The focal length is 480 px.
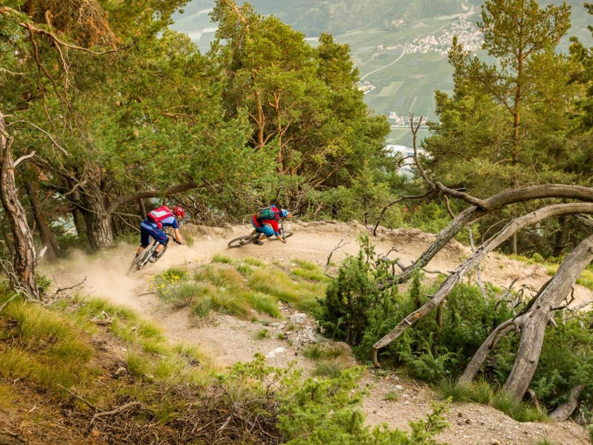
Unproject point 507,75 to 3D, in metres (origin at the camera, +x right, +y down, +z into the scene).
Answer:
(9.43, -6.57, 21.01)

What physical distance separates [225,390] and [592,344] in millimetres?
4315

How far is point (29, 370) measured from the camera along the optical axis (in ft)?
12.7

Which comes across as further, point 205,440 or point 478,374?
point 478,374

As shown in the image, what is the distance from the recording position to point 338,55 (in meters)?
32.2

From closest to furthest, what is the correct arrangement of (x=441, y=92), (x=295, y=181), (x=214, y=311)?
1. (x=214, y=311)
2. (x=295, y=181)
3. (x=441, y=92)

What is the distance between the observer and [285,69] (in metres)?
24.5

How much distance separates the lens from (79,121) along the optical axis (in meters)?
8.06

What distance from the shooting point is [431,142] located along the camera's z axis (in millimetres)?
29076

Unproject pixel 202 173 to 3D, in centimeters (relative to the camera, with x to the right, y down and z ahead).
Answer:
(-244, -127, 1247)

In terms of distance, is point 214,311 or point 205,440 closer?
point 205,440

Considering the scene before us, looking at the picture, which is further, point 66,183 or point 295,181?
point 295,181

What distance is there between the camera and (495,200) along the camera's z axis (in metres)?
5.40

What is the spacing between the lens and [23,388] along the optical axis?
3.70 meters

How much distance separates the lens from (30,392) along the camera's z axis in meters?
3.68

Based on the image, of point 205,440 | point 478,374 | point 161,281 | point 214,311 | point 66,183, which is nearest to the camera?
point 205,440

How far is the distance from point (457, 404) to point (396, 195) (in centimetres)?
2266

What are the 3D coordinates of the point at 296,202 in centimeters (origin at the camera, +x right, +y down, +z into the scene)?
(1, -85, 2004)

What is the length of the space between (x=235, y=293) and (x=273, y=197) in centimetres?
962

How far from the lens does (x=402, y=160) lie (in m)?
4.38

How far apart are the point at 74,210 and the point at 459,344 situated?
44.4 feet

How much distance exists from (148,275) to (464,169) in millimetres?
15921

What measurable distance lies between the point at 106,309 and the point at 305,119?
20008mm
